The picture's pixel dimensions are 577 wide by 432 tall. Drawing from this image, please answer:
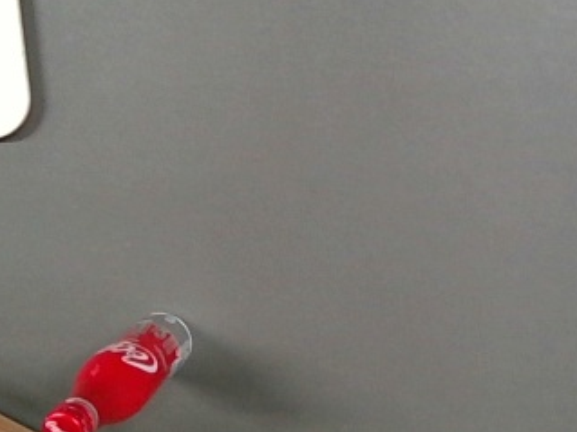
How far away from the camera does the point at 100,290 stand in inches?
24.60

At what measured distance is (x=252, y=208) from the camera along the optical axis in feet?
1.956

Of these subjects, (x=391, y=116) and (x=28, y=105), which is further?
(x=28, y=105)

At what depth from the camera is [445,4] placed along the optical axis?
21.73 inches

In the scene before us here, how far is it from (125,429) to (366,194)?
30.3 cm

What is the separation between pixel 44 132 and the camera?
2.002 feet

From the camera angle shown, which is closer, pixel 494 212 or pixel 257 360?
pixel 494 212

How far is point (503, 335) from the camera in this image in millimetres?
583

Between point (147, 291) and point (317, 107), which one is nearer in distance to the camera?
point (317, 107)

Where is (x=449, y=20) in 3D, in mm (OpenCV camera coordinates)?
(130, -158, 553)

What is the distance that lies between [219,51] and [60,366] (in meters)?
0.311

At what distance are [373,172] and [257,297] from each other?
14.6cm

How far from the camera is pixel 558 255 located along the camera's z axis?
568 millimetres

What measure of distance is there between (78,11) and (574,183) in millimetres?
432

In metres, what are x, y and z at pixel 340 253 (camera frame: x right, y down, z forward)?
(0.045, 0.032, 0.592)

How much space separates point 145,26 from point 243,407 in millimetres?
336

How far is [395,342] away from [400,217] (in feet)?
0.359

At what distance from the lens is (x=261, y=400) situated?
0.620 meters

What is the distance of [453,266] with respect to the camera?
0.581m

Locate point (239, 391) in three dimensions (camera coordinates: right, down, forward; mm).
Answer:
(-42, 155, 622)

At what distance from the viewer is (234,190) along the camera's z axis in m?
0.596
